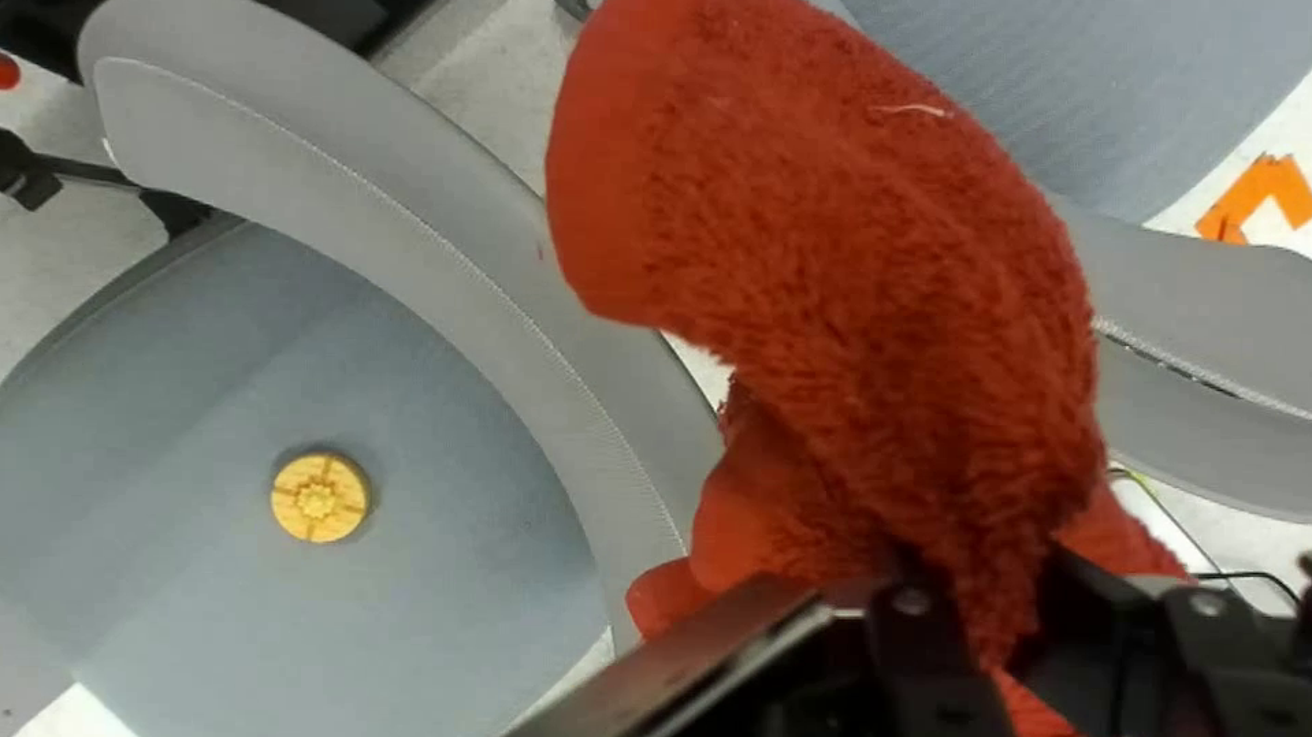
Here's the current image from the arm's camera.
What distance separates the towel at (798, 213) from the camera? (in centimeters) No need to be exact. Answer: Roughly 15 cm from the viewpoint.
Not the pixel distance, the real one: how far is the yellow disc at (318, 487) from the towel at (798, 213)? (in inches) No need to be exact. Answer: approx 29 in
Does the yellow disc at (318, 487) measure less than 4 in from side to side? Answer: yes
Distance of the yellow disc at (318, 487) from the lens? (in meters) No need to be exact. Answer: It's about 0.79 m away.
